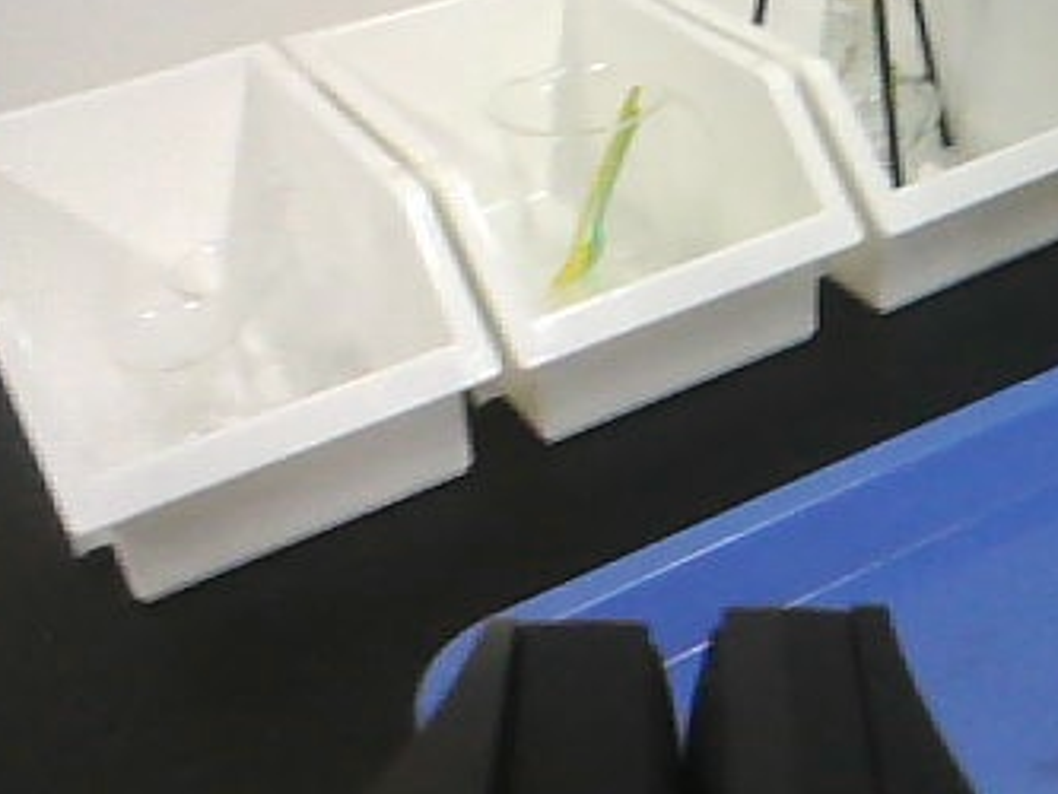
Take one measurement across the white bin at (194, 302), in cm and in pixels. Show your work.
Real size ≈ 15.3 cm
Opposite edges: (3, 380), (430, 207)
Size in pixels = √((430 − 3)² + (380 − 207)²) = 461 px
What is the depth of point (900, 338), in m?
0.658
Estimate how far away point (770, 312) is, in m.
0.638
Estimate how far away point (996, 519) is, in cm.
54.7
